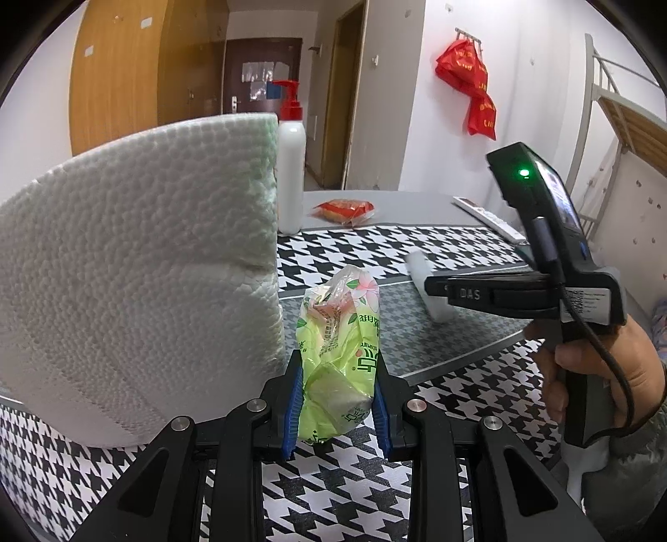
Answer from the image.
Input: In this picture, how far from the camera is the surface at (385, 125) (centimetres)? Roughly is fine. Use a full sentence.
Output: From where the picture was taken, the surface at (385, 125) is about 131 cm away.
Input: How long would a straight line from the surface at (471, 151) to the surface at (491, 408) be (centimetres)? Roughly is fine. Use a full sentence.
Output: In the real scene, the surface at (471, 151) and the surface at (491, 408) are separated by 163 cm, point to point.
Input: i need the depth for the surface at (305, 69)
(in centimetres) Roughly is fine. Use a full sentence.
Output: The camera sees the surface at (305, 69) at a depth of 255 cm.
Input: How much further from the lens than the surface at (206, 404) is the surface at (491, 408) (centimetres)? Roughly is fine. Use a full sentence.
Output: The distance from the camera to the surface at (491, 408) exceeds that to the surface at (206, 404) by 5 cm.
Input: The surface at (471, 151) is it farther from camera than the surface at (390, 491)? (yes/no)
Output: Yes
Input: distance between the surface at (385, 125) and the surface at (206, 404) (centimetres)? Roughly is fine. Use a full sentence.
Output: The 3D distance between the surface at (385, 125) and the surface at (206, 404) comes to 164 cm.
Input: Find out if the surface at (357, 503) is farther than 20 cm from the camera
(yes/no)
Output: No
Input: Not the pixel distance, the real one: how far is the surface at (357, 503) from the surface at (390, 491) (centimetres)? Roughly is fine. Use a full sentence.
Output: Between the surface at (357, 503) and the surface at (390, 491), the distance is 2 cm.
